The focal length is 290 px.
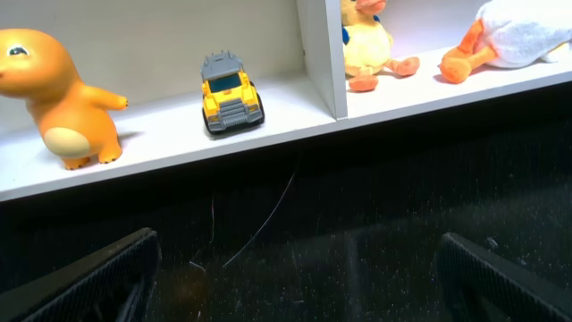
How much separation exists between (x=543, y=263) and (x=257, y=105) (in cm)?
28.2

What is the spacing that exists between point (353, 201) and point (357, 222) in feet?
0.106

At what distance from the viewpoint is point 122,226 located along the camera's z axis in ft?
1.228

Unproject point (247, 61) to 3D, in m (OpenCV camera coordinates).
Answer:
(-0.050, -0.155, 0.445)

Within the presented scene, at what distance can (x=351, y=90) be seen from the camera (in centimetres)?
34.1

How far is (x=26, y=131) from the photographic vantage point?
457 mm

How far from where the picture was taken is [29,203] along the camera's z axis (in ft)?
1.492

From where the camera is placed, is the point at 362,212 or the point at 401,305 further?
the point at 362,212

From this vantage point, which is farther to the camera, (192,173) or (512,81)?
(192,173)

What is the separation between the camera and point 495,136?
38.4cm

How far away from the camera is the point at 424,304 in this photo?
0.743ft

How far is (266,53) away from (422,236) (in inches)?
12.92

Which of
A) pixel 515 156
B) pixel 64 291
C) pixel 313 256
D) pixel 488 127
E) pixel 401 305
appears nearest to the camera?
pixel 64 291

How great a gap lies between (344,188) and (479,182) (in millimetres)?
148

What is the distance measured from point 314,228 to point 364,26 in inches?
9.43

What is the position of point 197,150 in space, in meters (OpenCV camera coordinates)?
(-0.085, -0.011, 0.301)

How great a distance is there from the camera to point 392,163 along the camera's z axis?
378 mm

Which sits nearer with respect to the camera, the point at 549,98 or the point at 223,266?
the point at 223,266

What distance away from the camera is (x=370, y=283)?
25.0 centimetres

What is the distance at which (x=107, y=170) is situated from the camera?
0.304m

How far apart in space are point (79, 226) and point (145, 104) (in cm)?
20.1

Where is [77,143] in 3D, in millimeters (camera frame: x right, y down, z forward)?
(-200, -18, 284)

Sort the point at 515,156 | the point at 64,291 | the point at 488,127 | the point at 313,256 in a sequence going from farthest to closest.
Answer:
the point at 488,127 > the point at 515,156 > the point at 313,256 > the point at 64,291
